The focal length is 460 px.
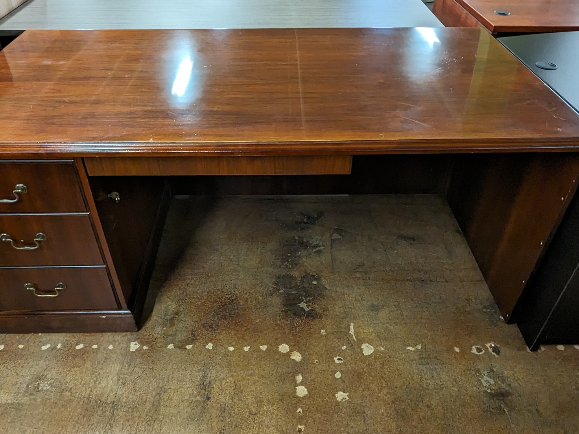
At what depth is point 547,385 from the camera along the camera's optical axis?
1.38 metres

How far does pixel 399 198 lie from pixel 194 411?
1299 millimetres

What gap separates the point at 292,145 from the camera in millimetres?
1015

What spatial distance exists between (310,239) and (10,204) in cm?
109

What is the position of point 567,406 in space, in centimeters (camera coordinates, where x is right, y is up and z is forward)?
(78, -54, 133)

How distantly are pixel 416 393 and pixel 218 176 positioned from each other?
3.84ft

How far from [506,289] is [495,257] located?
0.13 meters

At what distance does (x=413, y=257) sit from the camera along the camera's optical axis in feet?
5.95

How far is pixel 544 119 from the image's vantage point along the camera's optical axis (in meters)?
1.12

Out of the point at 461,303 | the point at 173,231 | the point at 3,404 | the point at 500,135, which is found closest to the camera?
the point at 500,135

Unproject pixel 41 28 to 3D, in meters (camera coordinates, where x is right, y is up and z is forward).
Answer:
(-0.93, 0.71, 1.68)

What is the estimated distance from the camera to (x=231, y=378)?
54.5 inches

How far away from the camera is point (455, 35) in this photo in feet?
5.21

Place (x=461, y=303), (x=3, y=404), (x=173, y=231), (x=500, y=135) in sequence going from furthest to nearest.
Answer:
(x=173, y=231), (x=461, y=303), (x=3, y=404), (x=500, y=135)

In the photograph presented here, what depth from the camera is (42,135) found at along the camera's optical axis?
102cm

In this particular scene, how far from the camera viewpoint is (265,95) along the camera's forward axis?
119 centimetres

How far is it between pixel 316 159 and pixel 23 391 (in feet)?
3.58

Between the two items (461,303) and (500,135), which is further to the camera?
(461,303)

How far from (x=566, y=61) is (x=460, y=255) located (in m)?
0.76

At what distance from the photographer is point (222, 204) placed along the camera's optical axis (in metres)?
2.07

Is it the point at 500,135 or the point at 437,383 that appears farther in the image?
the point at 437,383

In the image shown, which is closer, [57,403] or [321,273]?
[57,403]

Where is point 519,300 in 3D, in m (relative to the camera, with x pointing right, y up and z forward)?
(0.72, -0.26, 1.48)
